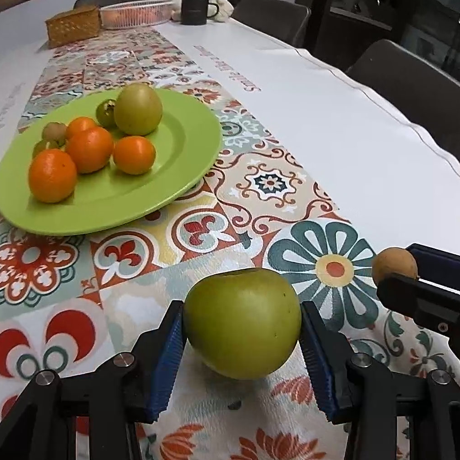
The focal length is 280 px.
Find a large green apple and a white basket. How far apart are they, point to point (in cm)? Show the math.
Large green apple: pixel (241, 316), depth ~ 9.5 cm
White basket: pixel (143, 12), depth ~ 60.0 cm
Difference across the image ~ 76.2 cm
Depth difference = 60.0 - 9.5 = 50.5 cm
Total distance = sqrt(difference across the image**2 + depth difference**2) = sqrt(76.2**2 + 50.5**2) = 91.4 cm
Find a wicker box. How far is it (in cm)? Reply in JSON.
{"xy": [75, 25], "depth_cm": 50.4}
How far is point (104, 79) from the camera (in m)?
0.35
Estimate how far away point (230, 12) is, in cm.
75.9
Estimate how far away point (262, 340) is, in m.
0.09
